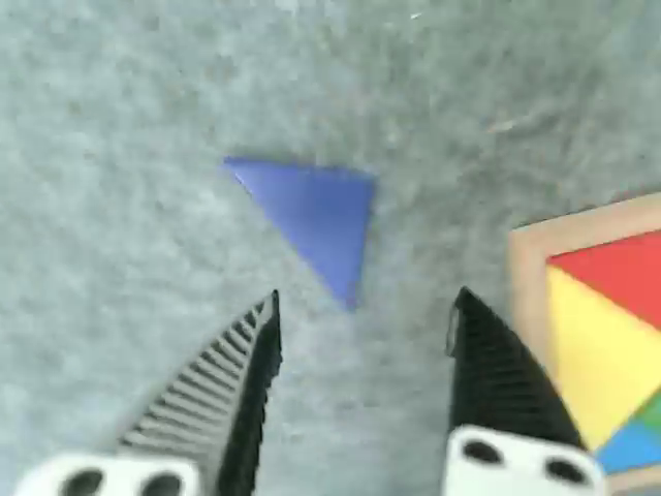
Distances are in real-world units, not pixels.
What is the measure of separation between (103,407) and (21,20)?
135mm

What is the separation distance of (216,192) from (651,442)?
0.634 feet

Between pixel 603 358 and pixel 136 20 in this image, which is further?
pixel 603 358

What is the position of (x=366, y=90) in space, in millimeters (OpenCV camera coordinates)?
(12, -49, 146)

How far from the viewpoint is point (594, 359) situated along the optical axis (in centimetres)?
17.1

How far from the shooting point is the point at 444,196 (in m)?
0.158

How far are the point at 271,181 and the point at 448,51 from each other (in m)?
0.068

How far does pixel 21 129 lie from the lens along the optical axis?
0.145 meters

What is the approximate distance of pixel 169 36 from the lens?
0.455ft

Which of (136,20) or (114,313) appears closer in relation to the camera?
(136,20)

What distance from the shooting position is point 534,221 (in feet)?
0.532

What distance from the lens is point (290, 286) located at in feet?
0.548

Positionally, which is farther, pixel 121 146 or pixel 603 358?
pixel 603 358

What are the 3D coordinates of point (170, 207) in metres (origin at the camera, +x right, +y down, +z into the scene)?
(-0.053, -0.014, 0.156)

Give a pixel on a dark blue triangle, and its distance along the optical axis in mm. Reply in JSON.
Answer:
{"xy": [315, 212], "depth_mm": 157}

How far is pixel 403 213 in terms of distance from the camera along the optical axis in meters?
0.159

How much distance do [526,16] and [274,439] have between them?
17.4 centimetres

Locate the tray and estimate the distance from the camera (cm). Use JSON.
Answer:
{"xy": [529, 280], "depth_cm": 15.9}

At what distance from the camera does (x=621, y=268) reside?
6.29 inches
